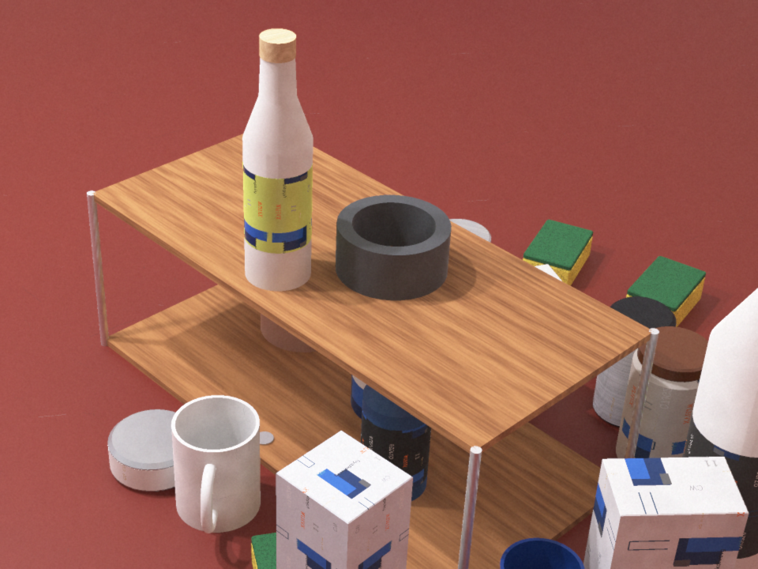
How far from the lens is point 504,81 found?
1991 millimetres

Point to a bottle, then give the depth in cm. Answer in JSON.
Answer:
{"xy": [277, 173], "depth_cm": 111.4}

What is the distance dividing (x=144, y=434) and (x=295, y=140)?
1.085 feet

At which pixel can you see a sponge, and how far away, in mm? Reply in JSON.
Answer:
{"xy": [560, 249], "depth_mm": 1542}

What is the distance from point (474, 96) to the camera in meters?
1.946

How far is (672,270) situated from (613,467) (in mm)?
516

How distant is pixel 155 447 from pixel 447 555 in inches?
11.32

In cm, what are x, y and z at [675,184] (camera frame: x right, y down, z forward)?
(39.3, -13.2, 175.2)

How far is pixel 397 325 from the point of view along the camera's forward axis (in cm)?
114.6

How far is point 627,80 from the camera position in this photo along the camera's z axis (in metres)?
2.014

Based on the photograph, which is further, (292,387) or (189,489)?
(292,387)

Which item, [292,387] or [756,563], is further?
[292,387]

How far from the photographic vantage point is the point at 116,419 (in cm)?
131.2

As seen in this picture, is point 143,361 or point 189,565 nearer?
point 189,565

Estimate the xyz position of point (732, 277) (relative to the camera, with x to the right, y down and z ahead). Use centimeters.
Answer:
(41.9, -0.8, 157.1)

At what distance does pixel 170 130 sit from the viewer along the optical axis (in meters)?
1.817

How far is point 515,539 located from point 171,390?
38.6cm

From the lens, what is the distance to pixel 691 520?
100.5 cm

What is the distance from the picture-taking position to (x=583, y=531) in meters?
1.209
